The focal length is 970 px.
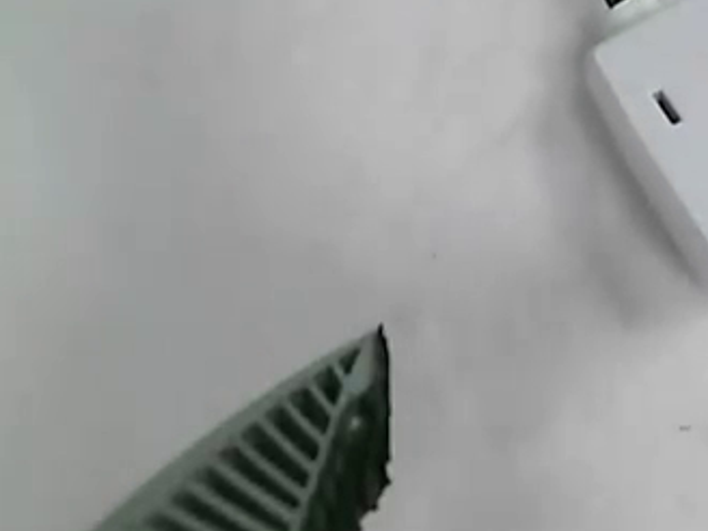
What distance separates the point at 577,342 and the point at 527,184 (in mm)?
32

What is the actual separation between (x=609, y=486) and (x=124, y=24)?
0.146m

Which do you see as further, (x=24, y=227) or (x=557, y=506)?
(x=24, y=227)

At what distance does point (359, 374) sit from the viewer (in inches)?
4.55

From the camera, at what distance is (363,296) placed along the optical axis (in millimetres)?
189

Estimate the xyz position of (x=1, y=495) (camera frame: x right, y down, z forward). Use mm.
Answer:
(-68, 44, 203)

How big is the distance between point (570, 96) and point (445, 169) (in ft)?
0.094

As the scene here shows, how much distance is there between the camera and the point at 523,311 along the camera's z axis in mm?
179

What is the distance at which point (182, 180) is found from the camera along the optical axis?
0.687 feet

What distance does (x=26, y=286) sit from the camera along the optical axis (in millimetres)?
214

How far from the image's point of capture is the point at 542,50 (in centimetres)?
19.1

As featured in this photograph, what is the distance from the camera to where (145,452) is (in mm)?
195

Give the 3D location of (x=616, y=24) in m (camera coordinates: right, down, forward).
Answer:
(0.051, -0.047, 0.183)

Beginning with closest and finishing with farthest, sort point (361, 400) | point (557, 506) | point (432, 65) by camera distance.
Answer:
1. point (361, 400)
2. point (557, 506)
3. point (432, 65)

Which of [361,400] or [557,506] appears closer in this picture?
[361,400]

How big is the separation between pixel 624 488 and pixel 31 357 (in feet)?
0.398

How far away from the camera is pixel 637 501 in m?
0.164

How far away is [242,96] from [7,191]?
5.7 cm

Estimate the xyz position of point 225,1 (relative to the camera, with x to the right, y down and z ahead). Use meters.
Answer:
(-0.029, -0.060, 0.219)

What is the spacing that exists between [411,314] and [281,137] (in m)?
0.049

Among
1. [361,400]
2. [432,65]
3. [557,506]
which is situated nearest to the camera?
[361,400]

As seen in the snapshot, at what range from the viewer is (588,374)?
0.172 metres
